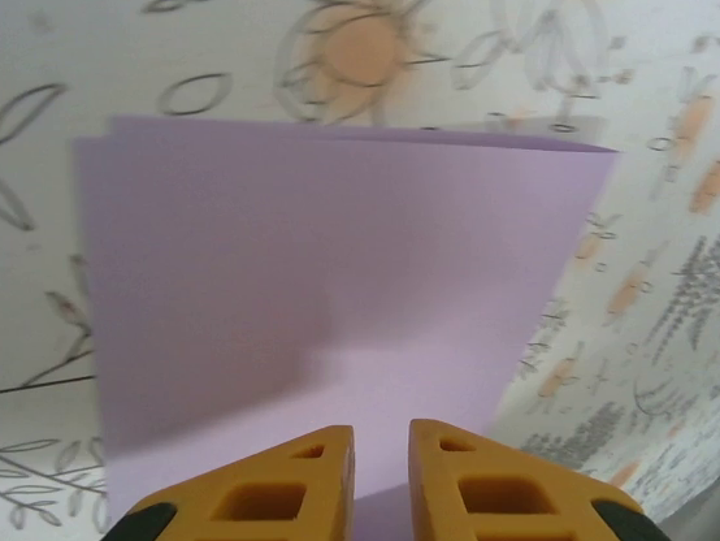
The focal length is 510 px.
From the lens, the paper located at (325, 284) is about 9 centimetres away.
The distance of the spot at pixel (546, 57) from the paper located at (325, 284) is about 6 centimetres.
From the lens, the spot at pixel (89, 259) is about 7 centimetres away.
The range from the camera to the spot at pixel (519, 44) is 8 centimetres.
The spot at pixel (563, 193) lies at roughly 11 centimetres from the camera.
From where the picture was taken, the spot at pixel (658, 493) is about 41 centimetres away.
